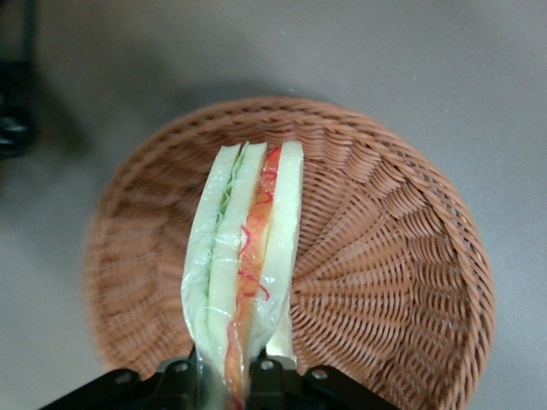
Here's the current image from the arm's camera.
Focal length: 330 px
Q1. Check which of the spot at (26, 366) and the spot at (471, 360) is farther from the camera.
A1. spot at (26, 366)

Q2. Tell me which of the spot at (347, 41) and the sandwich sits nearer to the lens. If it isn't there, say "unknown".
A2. sandwich

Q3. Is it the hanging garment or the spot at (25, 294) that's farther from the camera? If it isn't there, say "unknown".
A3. unknown

